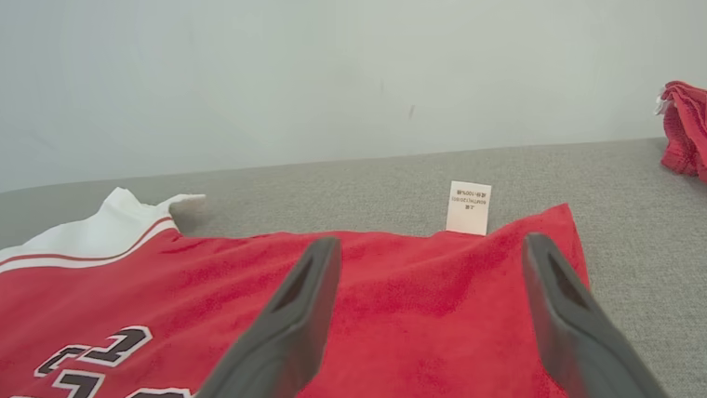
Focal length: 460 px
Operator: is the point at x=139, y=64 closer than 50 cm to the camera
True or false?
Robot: False
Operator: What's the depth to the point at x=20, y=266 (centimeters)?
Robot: 35.7
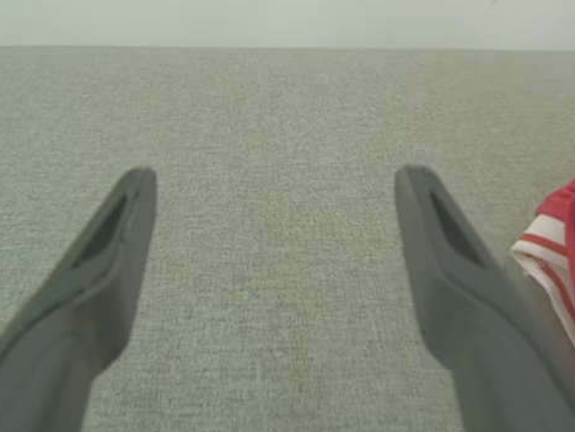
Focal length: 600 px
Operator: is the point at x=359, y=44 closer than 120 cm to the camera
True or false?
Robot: True
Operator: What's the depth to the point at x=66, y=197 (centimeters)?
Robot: 28.8
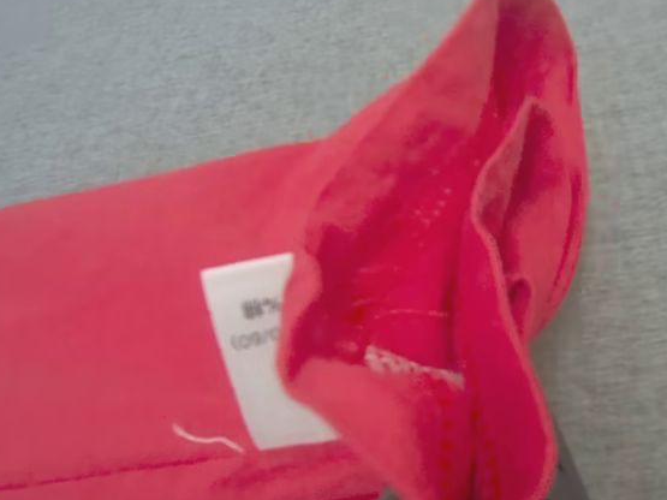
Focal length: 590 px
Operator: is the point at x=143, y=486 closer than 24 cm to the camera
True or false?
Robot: True
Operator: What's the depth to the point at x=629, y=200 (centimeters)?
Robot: 12.6
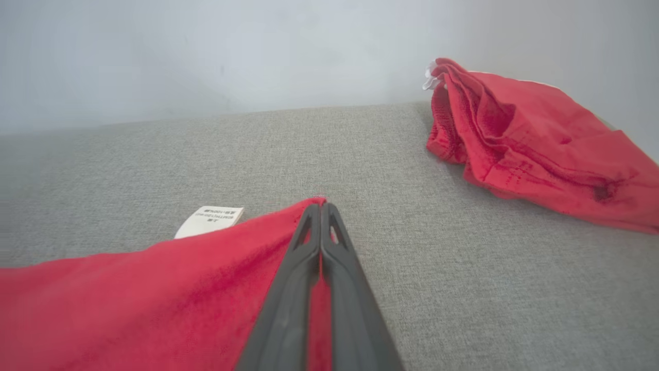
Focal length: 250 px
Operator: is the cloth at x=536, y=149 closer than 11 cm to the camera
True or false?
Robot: False
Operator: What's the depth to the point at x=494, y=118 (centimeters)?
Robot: 16.8
